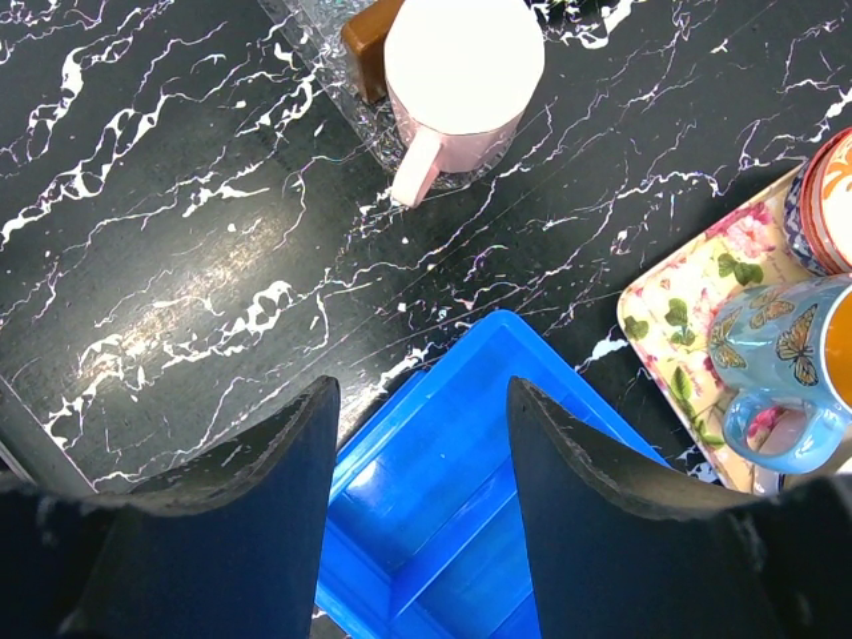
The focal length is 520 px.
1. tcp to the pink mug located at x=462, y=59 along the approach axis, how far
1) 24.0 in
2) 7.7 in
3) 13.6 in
2
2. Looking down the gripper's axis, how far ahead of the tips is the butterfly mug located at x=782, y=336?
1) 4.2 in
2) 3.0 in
1
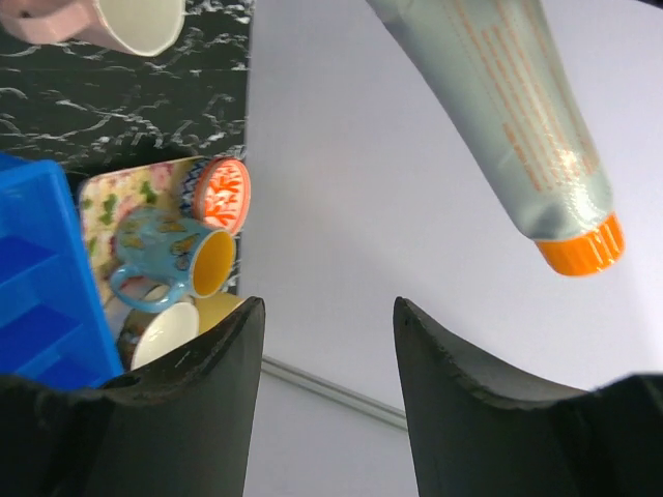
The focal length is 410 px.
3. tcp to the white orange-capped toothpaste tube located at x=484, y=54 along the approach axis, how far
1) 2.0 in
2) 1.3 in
2
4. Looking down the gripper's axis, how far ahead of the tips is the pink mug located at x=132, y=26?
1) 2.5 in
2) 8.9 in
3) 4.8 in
2
